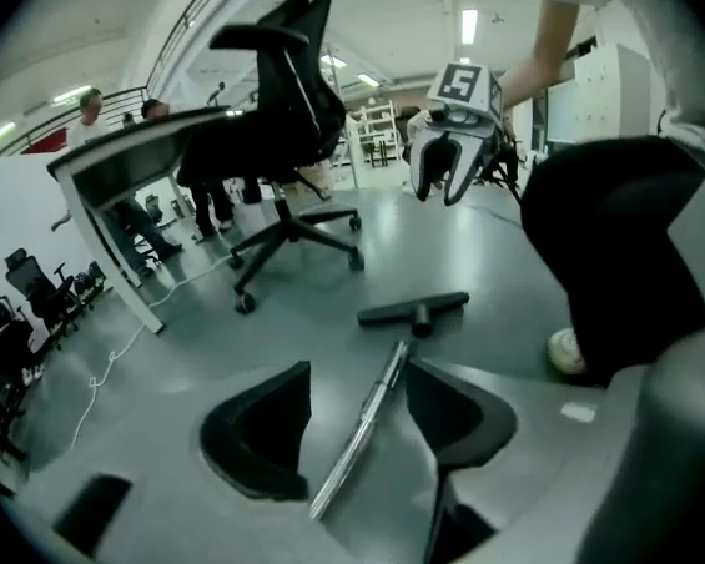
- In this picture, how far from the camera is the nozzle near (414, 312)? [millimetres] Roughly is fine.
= 390
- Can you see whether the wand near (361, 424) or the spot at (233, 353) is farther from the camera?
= spot at (233, 353)
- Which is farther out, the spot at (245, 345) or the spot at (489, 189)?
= spot at (489, 189)
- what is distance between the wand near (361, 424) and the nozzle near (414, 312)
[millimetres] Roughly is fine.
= 239
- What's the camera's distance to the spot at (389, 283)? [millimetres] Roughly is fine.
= 535
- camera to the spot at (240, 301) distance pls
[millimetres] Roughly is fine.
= 514
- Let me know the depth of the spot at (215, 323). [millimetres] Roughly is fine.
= 534
